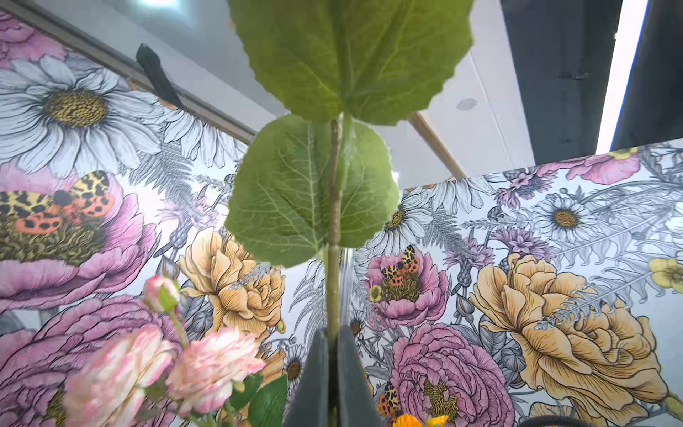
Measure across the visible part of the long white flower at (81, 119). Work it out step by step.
True size ≈ 20.1 cm
Opposite edges: (81, 75), (81, 175)
Size in the image = 175 - 75 = 100 px
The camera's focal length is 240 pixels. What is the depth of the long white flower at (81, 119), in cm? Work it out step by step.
Depth = focal length * true size / size in the image = 240 * 20.1 / 100 = 48.2 cm
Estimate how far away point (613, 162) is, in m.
0.59
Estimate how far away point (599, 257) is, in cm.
56.4
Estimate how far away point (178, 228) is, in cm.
60.7
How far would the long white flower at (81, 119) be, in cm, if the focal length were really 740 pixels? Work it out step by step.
Depth = focal length * true size / size in the image = 740 * 20.1 / 100 = 148.7 cm
